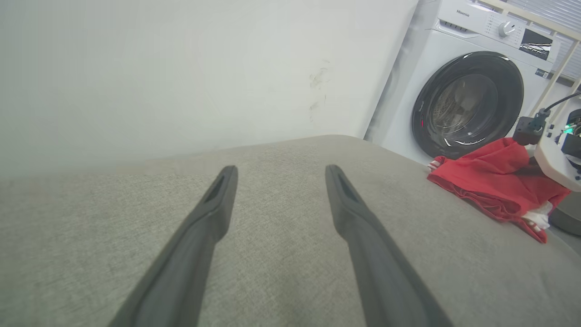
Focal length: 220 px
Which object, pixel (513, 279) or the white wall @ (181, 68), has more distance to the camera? Looks like the white wall @ (181, 68).
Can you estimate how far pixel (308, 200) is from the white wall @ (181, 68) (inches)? ~14.3in
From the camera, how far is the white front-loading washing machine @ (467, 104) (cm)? 95.5cm from the camera.
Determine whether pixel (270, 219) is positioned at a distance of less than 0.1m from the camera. No.
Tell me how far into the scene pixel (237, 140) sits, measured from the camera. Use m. The depth is 0.589m.
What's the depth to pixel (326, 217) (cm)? About 22.1cm.
